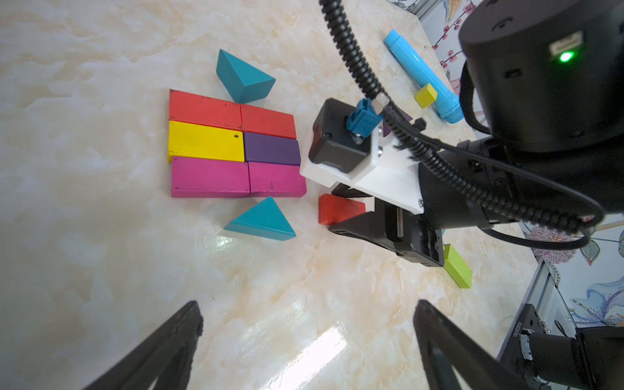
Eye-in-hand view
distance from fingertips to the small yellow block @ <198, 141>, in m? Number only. 0.158
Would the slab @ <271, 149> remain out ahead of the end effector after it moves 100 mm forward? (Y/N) Y
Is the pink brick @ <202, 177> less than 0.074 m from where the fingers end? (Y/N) N
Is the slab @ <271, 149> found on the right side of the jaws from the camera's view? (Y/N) N
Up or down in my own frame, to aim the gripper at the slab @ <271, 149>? up
